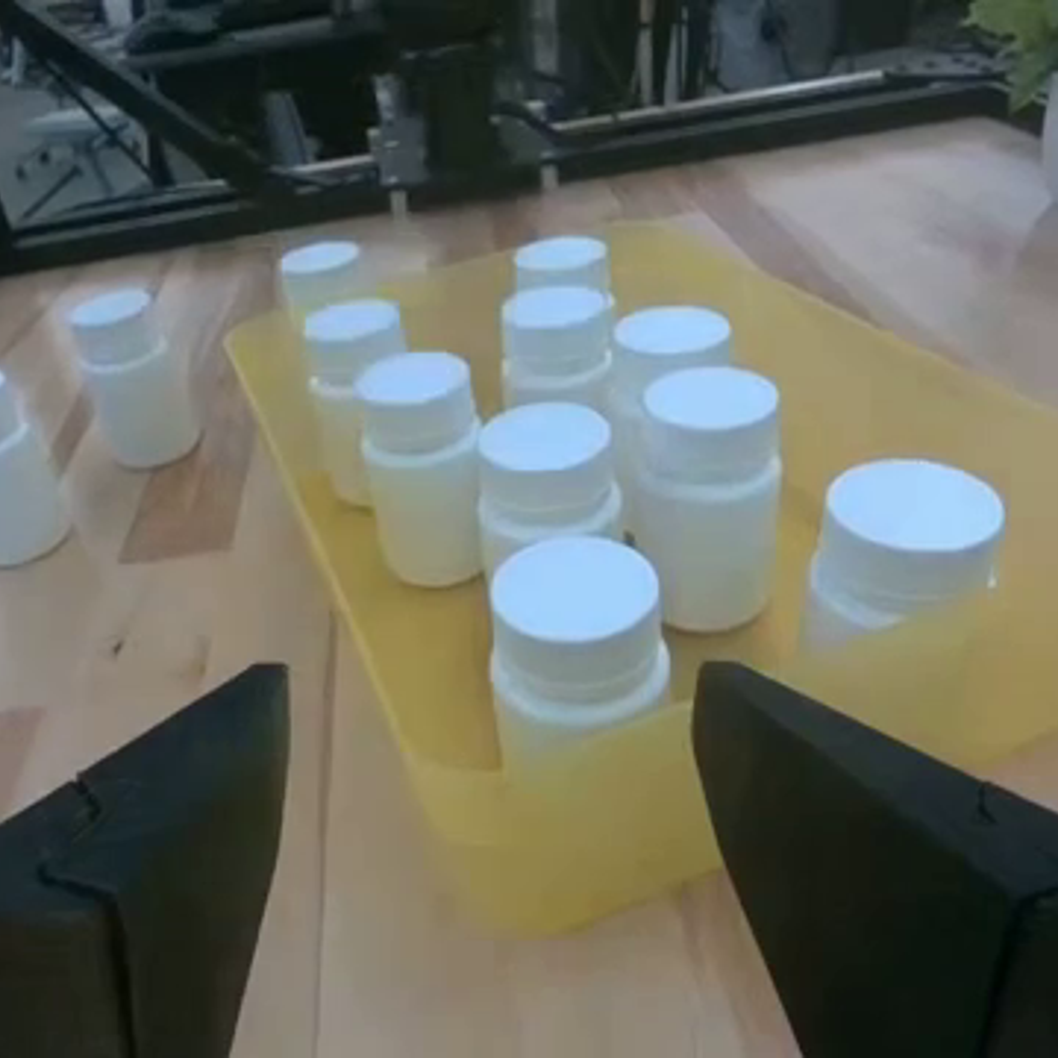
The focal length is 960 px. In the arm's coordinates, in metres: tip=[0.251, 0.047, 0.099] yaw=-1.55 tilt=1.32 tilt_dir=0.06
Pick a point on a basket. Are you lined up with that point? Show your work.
Basket: pixel (1050, 530)
Where the gripper would land if lowered straight down: below the picture
Gap right in the picture ≈ 0.144 m
Gap up in the picture ≈ 0.119 m
Picture right, in the arm's axes = (cos(yaw), sin(yaw)) = (cos(-1.55), sin(-1.55)) = (0.021, -1.000)
Picture up, in the arm's axes = (-sin(yaw), cos(yaw)) = (1.000, 0.021)
Move = gap right × picture right + gap up × picture up = 0.144 × (0.021, -1.000) + 0.119 × (1.000, 0.021) = (0.122, -0.142) m
Goal = tip + move = (0.251, 0.047) + (0.122, -0.142) = (0.373, -0.095) m
Distance to move = √(0.122² + (-0.142)²) = 0.187 m
Lined up (within 0.02 m)? 0.187 ≥ 0.02, so no
